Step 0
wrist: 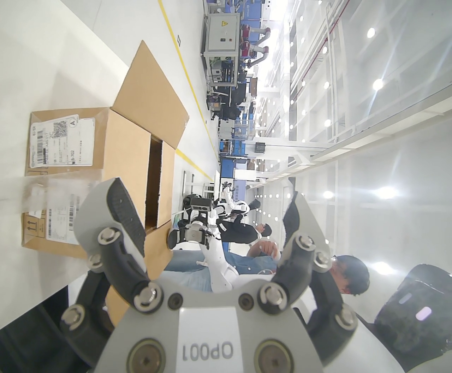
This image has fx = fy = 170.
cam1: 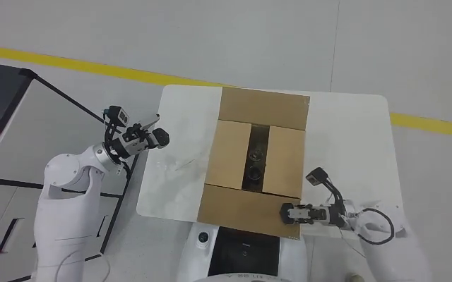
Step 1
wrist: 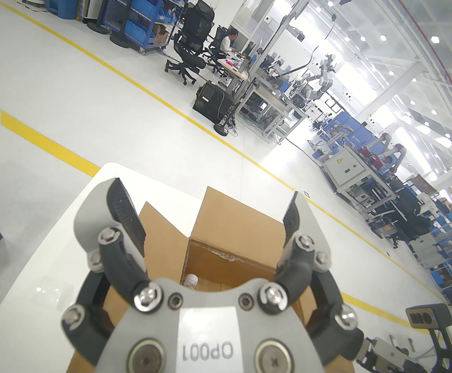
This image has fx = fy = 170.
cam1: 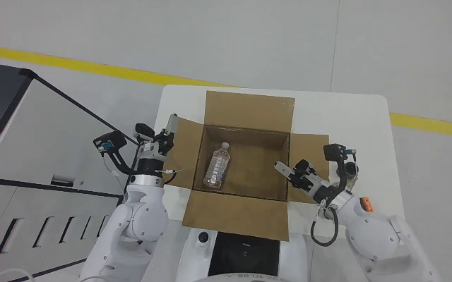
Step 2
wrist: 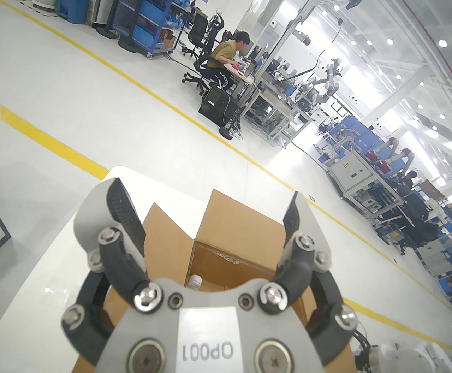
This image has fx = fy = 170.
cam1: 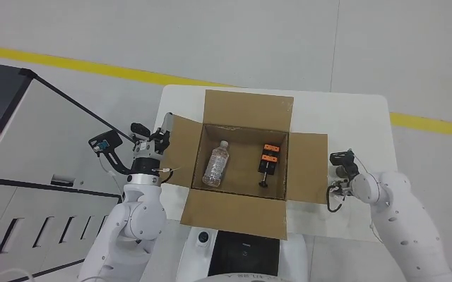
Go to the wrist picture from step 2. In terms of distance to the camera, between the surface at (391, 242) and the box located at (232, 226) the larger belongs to the surface at (391, 242).
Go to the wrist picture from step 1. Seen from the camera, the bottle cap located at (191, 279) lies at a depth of 40 centimetres.
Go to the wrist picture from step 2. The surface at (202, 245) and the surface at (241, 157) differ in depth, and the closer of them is the surface at (202, 245).
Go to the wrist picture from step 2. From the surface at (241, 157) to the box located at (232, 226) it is 228 centimetres.
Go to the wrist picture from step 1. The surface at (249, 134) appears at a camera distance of 341 centimetres.
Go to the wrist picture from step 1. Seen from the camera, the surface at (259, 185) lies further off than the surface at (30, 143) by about 130 centimetres.
